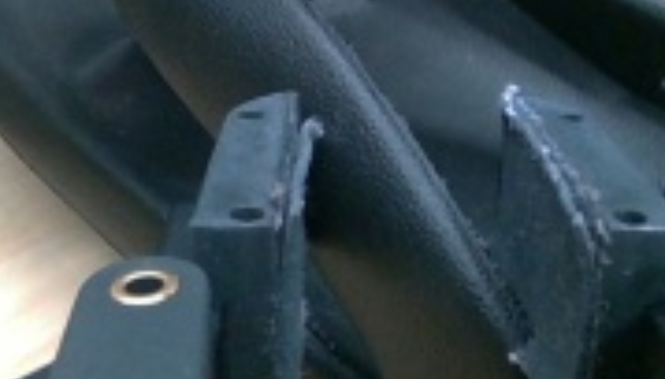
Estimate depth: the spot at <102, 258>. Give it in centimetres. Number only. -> 18.4
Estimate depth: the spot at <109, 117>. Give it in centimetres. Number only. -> 15.1
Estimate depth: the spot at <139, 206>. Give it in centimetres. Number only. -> 13.4
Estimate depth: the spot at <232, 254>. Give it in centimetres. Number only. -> 7.1
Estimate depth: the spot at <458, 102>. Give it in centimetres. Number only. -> 16.1
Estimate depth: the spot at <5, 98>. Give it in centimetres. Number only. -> 15.7
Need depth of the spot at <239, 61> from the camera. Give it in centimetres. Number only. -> 10.7
